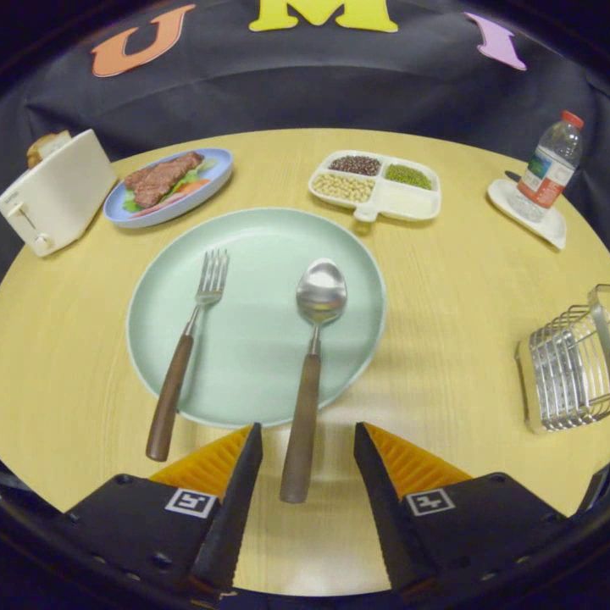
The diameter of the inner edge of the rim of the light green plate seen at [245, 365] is 7.9 in.
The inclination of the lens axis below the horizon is 59°.
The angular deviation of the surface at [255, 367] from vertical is 86°.
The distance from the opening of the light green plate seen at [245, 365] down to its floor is 0.8 in.
